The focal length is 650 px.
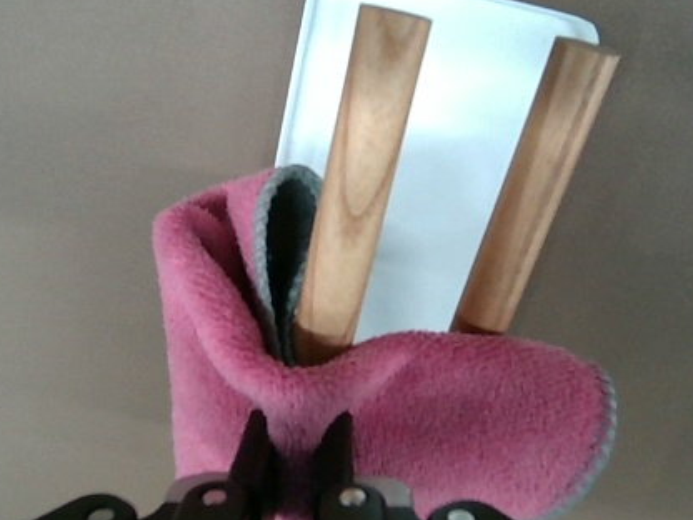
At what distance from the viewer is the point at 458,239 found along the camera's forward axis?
269mm

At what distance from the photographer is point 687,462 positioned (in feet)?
1.028

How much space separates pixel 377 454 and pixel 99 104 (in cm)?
18.9

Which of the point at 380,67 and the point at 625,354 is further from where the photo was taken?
the point at 625,354

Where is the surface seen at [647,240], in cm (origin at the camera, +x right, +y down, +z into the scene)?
(12.3, -0.8, 26.4)

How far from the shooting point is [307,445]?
146 millimetres

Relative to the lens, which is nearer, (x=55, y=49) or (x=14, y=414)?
(x=55, y=49)

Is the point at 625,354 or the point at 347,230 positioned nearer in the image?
the point at 347,230

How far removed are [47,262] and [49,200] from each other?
1.29 inches

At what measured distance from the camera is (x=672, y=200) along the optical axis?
0.255 meters

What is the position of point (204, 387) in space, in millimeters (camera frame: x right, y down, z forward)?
(-35, 31, 161)

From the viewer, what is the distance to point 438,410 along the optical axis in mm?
159

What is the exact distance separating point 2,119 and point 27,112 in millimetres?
13

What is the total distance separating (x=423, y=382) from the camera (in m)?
0.158

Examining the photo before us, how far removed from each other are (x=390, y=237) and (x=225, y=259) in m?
0.120

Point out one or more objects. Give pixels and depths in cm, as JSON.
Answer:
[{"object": "white tray", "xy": [468, 90], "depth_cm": 24.1}, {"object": "cloth", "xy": [435, 405], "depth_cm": 15.9}]

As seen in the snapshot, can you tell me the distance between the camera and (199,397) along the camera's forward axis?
0.533 ft

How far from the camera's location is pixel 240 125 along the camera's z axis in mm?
261
